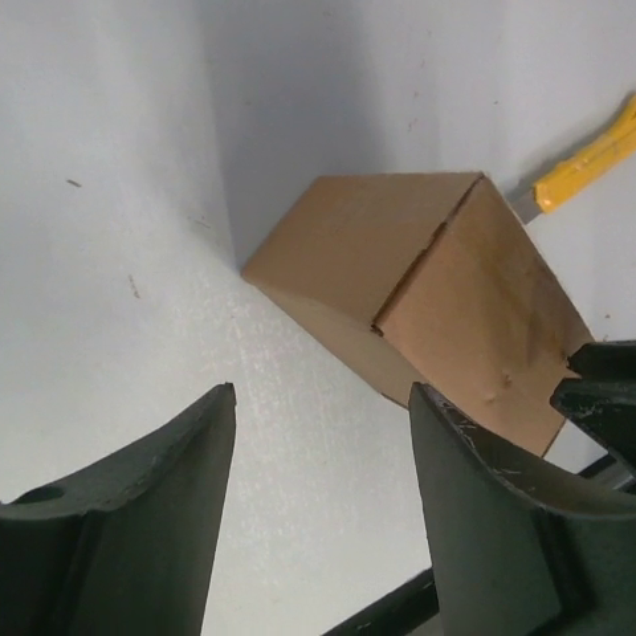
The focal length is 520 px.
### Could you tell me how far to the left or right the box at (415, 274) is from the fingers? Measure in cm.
2.9 centimeters right.

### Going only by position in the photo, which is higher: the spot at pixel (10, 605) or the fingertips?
The fingertips.

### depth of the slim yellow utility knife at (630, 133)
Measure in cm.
Roughly 33.9 centimeters.

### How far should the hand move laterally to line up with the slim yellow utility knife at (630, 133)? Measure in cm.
20.3 centimeters right.

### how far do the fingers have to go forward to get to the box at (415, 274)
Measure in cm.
Roughly 2.9 centimeters.

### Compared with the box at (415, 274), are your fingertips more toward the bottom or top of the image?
Bottom.

